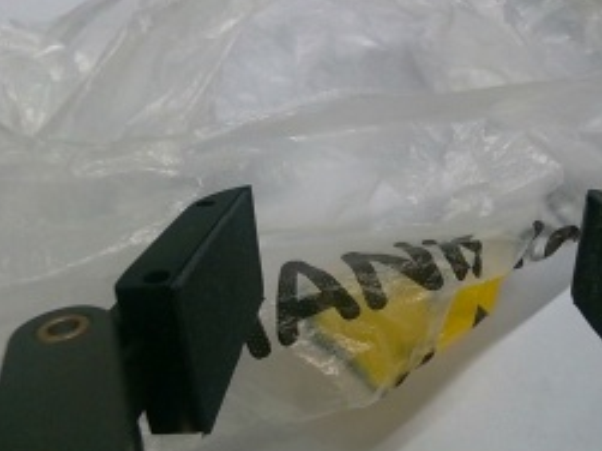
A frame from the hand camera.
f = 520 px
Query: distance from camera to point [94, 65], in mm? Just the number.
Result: 266
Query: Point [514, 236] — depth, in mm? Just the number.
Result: 168
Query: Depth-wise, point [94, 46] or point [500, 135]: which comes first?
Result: point [500, 135]
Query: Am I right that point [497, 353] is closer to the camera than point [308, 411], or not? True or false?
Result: false
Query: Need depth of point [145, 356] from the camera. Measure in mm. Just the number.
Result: 79
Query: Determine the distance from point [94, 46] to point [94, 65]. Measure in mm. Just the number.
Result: 26
